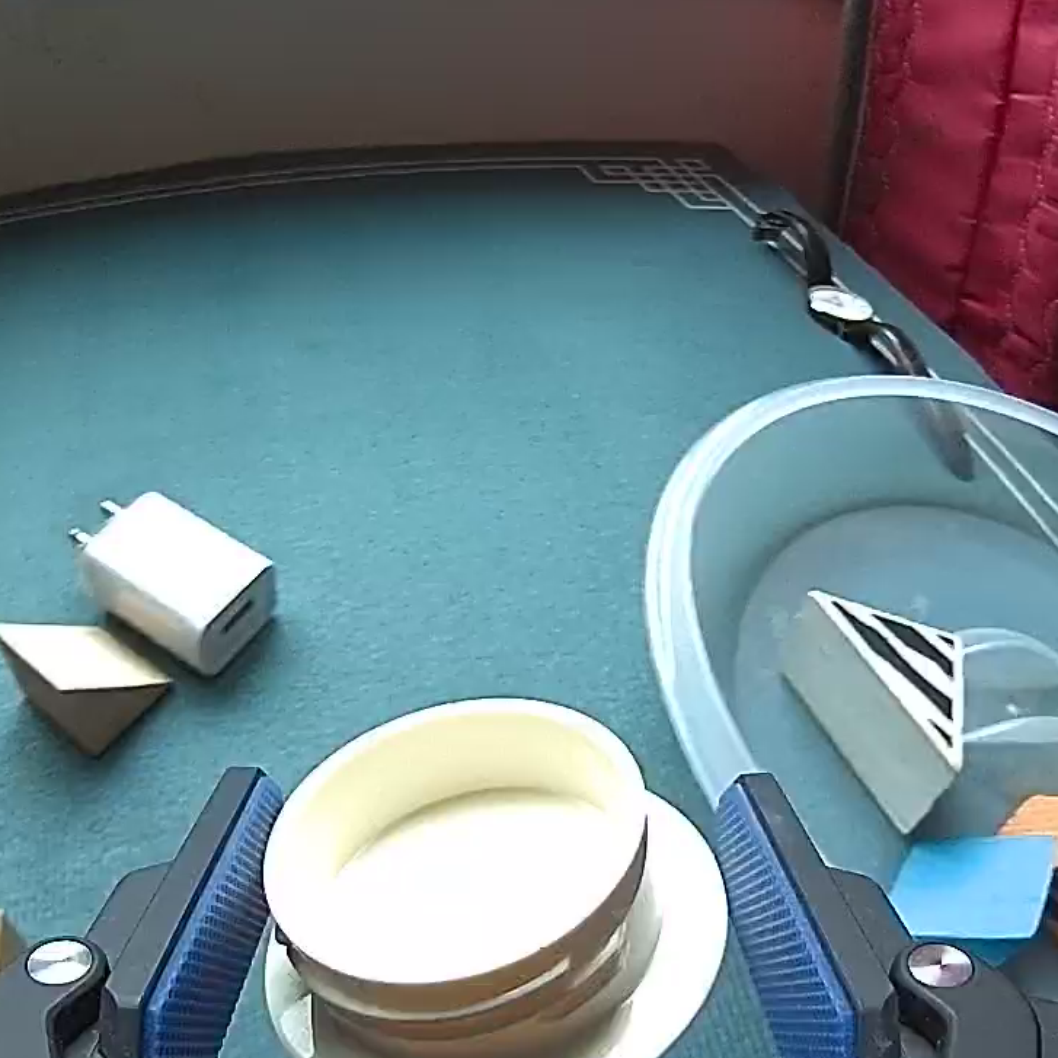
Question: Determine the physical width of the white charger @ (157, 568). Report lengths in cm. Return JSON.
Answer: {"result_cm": 3.2}

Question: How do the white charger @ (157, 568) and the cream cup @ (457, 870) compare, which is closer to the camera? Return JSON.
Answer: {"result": "cream cup"}

